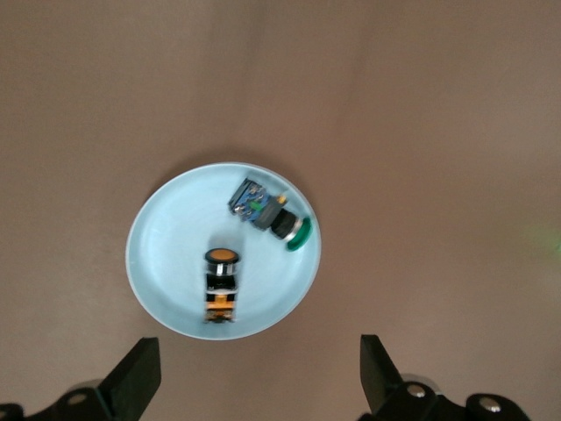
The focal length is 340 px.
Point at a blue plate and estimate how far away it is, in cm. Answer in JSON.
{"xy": [186, 221], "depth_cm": 32.6}
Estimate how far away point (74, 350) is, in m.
0.340
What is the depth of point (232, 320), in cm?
34.2
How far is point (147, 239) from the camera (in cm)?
32.1
